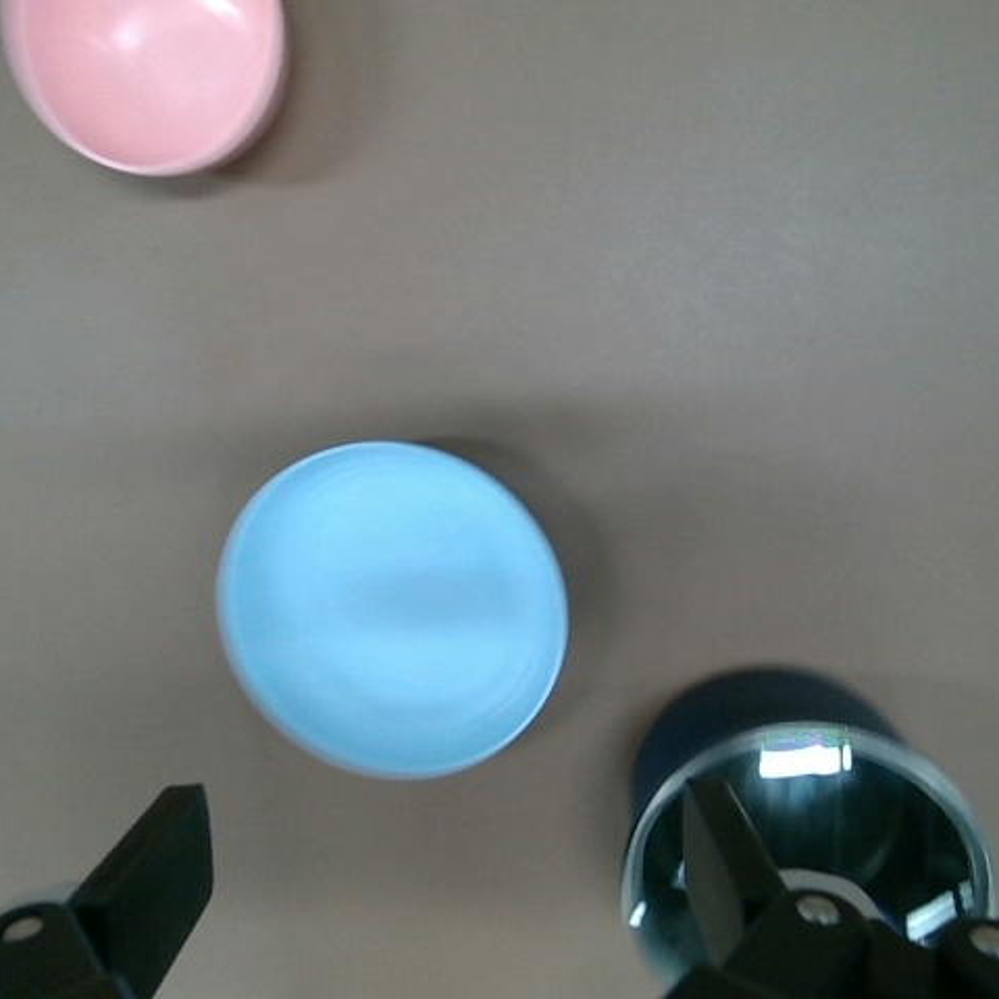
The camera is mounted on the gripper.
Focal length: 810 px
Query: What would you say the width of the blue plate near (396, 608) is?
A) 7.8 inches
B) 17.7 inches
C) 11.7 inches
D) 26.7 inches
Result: A) 7.8 inches
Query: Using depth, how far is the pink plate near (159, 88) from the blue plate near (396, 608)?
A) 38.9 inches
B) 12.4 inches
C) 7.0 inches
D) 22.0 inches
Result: B) 12.4 inches
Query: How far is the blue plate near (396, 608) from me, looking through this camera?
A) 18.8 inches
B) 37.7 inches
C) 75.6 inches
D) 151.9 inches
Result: A) 18.8 inches
